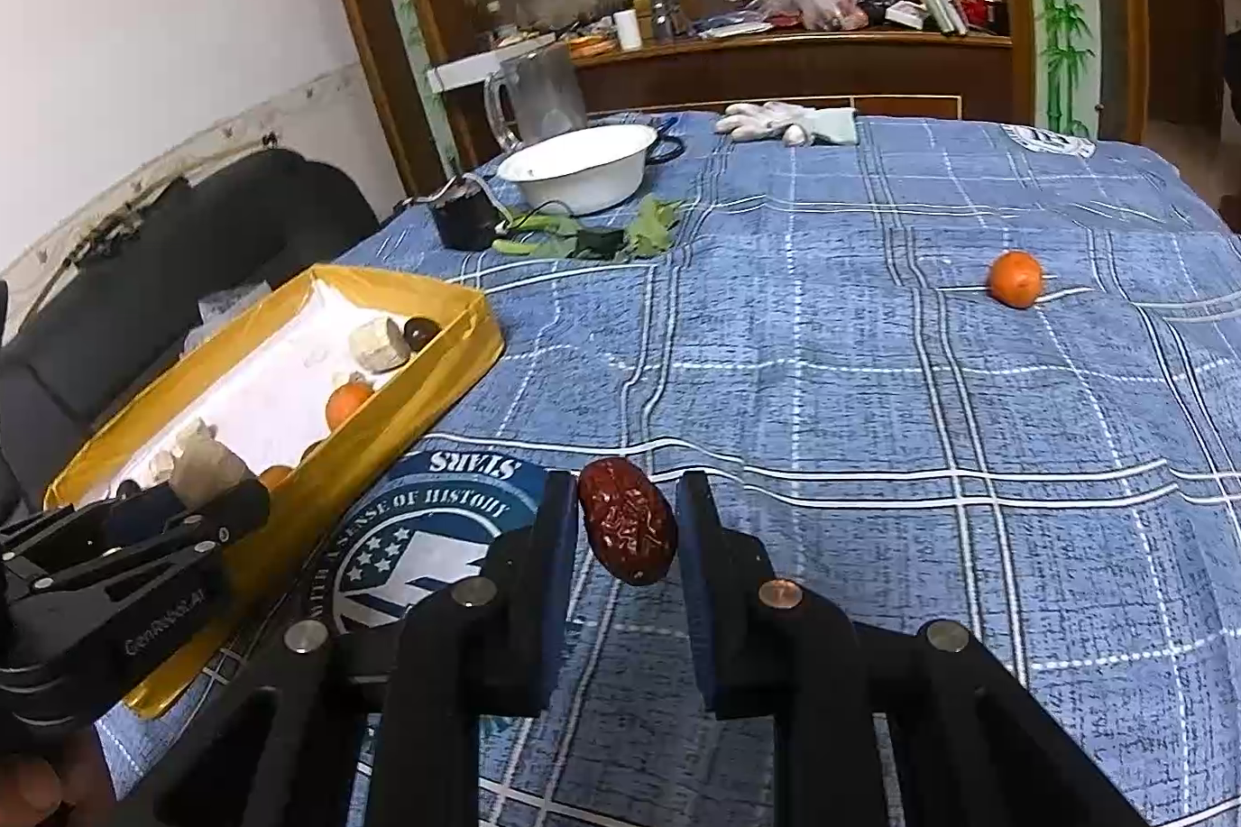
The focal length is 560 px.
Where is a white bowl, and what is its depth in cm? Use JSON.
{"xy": [585, 171], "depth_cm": 45.0}
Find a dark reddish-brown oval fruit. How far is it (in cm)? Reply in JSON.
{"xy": [630, 526], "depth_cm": 11.4}
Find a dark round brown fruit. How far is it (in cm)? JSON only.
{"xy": [415, 330], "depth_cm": 34.9}
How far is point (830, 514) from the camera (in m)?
0.202
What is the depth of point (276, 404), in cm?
34.2
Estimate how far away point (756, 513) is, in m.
0.205
